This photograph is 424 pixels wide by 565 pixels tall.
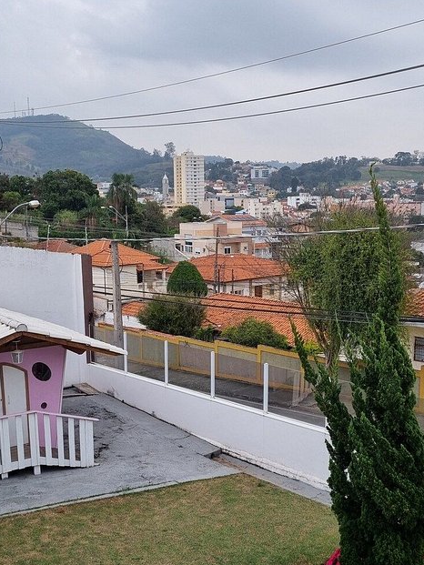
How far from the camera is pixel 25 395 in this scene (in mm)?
11888

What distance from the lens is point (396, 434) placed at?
7.15 m

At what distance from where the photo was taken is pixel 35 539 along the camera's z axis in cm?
870

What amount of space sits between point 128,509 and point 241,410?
358 centimetres

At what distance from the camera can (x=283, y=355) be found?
47.2ft

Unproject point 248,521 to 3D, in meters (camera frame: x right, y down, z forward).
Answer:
(0.52, 3.42, 9.68)

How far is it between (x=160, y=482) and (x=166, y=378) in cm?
387

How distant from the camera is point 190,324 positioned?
30254 millimetres

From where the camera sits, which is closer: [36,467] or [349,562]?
[349,562]

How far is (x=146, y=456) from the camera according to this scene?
12.3 metres

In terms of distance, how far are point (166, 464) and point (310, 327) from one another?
1509 cm

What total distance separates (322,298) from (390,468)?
18457 mm

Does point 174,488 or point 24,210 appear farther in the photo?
point 24,210

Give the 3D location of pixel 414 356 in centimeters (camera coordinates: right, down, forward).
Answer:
(618, 225, 2095)

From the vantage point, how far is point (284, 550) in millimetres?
8694

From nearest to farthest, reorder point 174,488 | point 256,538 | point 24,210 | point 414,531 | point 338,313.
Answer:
point 414,531 → point 256,538 → point 174,488 → point 338,313 → point 24,210

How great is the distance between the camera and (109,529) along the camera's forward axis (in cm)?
913

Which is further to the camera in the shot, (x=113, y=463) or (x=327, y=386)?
(x=113, y=463)

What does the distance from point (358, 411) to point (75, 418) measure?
5.68 metres

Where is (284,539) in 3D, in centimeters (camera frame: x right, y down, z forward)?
(97, 345, 910)

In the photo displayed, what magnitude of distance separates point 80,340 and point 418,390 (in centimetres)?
568

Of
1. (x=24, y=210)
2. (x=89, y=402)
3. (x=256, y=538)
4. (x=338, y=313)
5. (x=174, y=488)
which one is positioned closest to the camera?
(x=256, y=538)

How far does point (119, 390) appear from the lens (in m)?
16.1
